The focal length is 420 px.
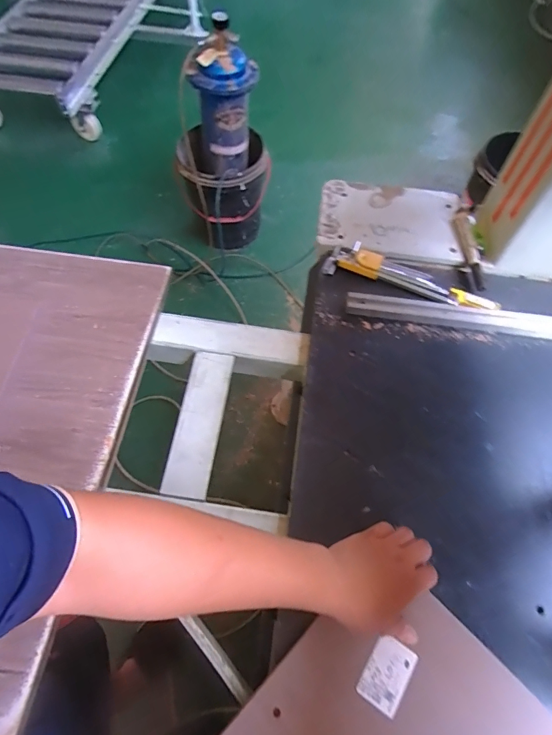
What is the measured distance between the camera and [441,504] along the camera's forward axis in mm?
506

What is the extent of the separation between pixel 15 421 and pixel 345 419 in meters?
0.432

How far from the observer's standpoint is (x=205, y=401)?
59.5 centimetres

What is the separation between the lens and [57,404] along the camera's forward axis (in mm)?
557

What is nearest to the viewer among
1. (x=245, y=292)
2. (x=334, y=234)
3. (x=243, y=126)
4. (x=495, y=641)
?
(x=495, y=641)

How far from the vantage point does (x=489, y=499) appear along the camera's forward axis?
1.639 feet

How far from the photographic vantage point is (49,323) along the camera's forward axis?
0.614m

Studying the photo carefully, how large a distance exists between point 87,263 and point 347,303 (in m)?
0.420

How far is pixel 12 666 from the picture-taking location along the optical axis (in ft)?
1.379

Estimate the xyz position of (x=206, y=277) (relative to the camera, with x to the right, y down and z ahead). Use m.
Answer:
(-0.291, -0.377, 1.742)

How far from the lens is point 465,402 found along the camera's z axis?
579 millimetres

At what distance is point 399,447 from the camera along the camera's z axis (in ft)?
1.793

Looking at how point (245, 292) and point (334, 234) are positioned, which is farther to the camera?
point (245, 292)

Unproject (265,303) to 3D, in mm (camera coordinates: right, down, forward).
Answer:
(-42, -259, 1680)

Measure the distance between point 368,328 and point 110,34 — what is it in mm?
2514

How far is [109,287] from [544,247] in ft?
2.208

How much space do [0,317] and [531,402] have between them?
30.20 inches

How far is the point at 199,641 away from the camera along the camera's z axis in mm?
465

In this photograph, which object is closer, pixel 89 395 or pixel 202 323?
pixel 89 395

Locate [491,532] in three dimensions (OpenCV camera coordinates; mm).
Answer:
(248, 190, 481)

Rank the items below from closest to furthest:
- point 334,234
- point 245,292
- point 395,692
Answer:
point 395,692 → point 334,234 → point 245,292

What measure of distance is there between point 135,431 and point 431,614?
124.0cm

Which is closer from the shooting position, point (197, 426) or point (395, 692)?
point (395, 692)
